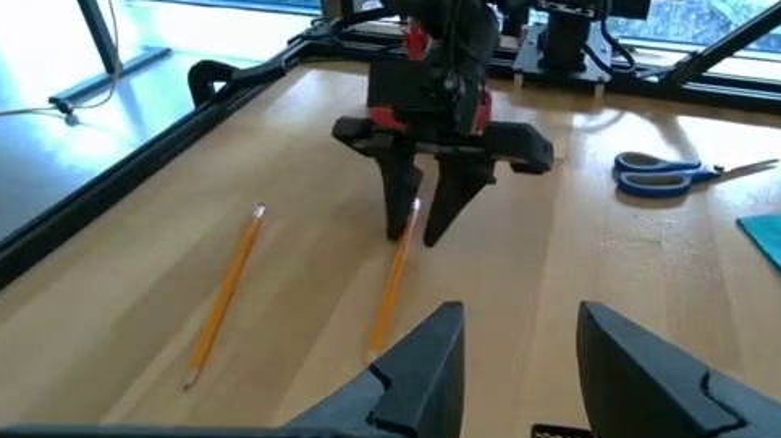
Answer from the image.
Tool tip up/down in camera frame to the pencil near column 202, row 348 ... Down.
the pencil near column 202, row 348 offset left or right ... Left: 0.187 m.
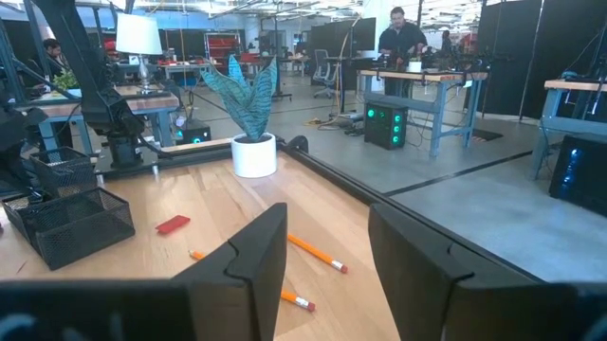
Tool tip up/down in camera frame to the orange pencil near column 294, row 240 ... Down.
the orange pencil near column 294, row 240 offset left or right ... Left: 0.024 m.
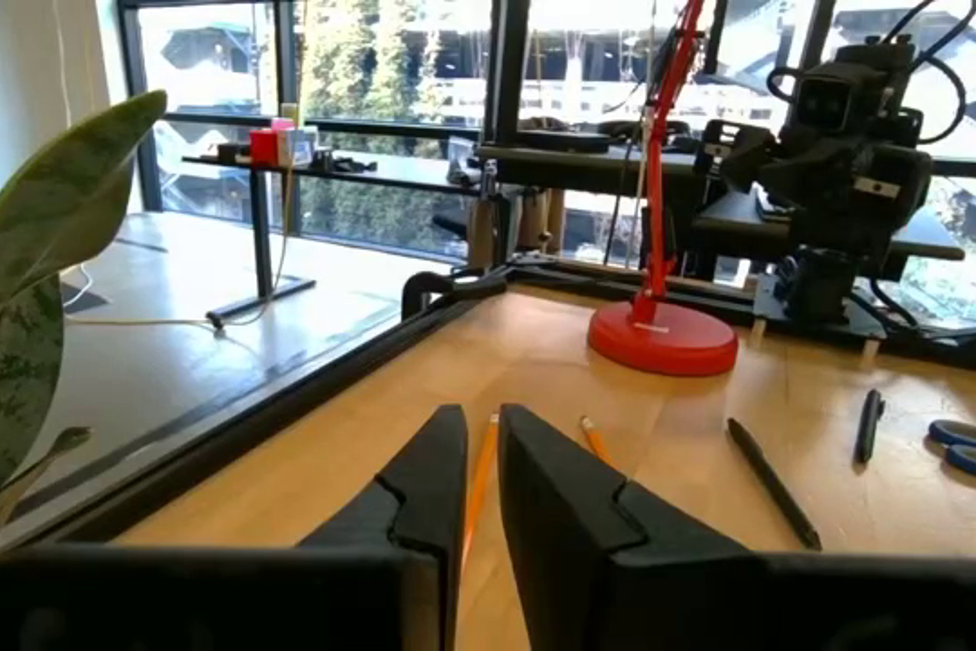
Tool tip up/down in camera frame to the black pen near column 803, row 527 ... Down.
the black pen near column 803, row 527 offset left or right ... Right: 0.227 m.
